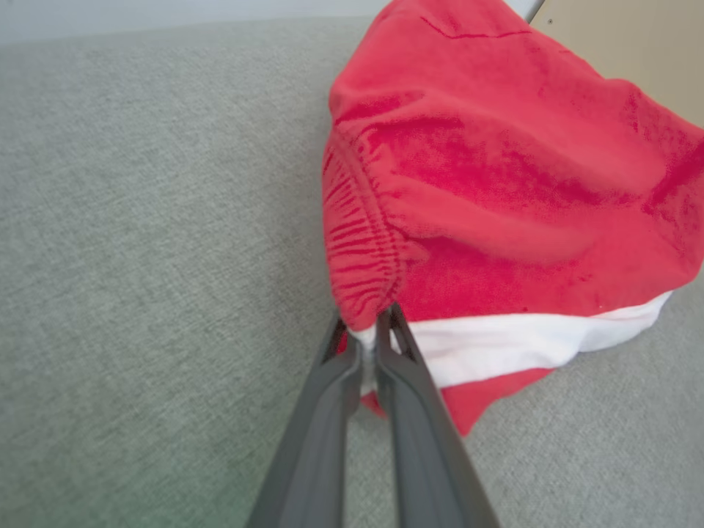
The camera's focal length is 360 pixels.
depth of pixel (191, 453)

3.8 inches

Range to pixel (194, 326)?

4.6 inches

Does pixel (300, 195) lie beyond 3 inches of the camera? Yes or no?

Yes

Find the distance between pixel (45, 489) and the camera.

3.3 inches

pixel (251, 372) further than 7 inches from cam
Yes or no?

No

